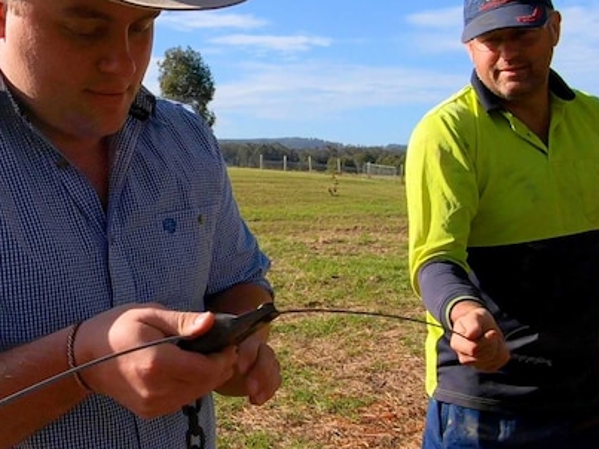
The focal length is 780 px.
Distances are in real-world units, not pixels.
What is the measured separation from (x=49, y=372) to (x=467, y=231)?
160cm

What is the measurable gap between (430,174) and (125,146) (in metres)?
1.19

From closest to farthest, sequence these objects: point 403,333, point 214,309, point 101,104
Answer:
point 101,104 < point 214,309 < point 403,333

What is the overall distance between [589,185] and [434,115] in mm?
587

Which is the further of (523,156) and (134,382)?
(523,156)

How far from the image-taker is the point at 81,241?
1533 millimetres

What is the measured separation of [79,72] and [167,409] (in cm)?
65

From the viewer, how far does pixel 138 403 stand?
4.18 feet

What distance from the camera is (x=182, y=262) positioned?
173 centimetres

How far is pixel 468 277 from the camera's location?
258 cm

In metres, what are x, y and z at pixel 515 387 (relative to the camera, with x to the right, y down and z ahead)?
(0.69, 0.52, 2.55)

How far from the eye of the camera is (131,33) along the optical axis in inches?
58.5

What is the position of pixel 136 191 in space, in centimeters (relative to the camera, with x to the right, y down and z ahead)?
(-35, -7, 167)

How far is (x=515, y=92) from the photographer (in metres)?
2.67

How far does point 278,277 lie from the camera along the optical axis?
10649mm

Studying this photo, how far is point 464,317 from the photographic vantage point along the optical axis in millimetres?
2269

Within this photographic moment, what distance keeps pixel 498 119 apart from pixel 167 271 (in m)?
1.45

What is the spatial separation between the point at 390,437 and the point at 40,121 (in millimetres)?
4108

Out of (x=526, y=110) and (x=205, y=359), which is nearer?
(x=205, y=359)

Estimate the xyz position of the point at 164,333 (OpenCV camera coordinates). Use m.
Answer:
(-0.22, 0.18, 1.27)

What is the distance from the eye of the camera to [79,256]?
1522 millimetres

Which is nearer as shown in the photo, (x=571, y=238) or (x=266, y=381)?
(x=266, y=381)

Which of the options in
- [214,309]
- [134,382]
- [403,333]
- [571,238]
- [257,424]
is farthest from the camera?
[403,333]
